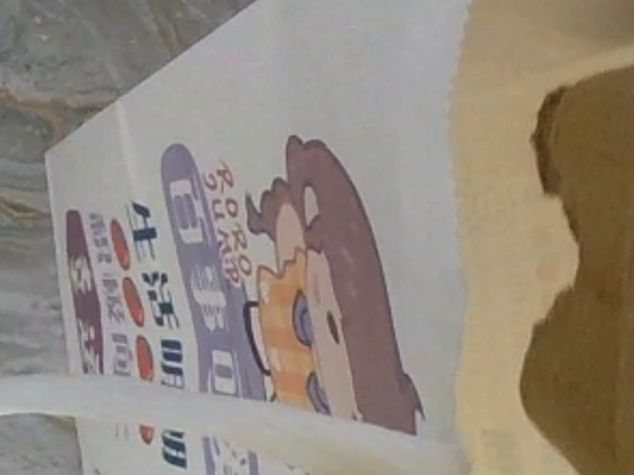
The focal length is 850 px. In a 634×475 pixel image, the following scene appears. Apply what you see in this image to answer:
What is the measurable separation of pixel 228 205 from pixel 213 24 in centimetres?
22.6

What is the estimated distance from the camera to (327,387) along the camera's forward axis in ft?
0.41

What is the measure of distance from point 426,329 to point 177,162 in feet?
0.30

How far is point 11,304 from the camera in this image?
1.062 ft

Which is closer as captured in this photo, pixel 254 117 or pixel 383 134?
pixel 383 134

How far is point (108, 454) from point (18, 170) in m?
0.11

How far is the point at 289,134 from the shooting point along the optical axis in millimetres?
126

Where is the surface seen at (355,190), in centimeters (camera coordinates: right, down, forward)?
(0.5, -0.6, 10.9)

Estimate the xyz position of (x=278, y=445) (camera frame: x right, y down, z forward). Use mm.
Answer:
(-4, 20, 84)

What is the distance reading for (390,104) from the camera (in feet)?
0.33

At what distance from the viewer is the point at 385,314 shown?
10.5 centimetres

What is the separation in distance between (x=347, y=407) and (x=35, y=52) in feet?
0.83

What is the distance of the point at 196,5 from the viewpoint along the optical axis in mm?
358

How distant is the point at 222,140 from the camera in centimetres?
15.1

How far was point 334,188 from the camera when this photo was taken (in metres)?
0.12

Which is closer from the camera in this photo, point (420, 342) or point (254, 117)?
point (420, 342)

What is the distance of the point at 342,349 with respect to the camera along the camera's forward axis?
119mm

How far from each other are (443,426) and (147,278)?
0.12m

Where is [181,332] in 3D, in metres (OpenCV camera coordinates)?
(-0.029, 0.020, 0.188)

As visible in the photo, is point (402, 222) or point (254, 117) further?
point (254, 117)

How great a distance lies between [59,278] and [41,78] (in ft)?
0.25
